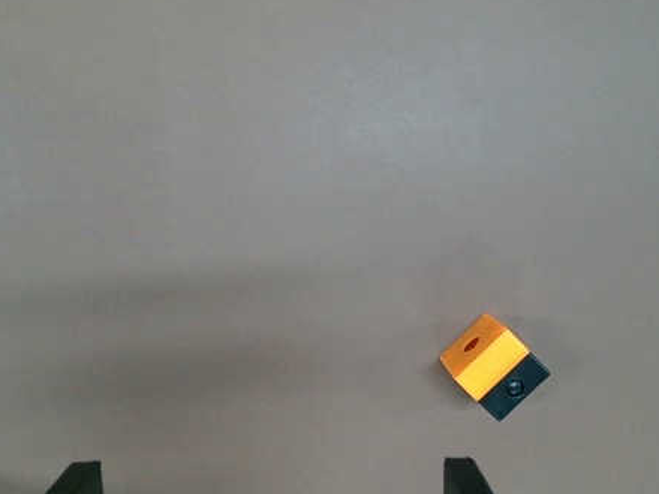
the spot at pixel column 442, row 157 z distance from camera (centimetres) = 61
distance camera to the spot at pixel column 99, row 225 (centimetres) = 61
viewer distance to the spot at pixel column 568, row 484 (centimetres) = 66
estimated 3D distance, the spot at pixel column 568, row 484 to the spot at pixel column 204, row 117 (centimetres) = 57
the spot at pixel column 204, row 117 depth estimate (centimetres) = 60
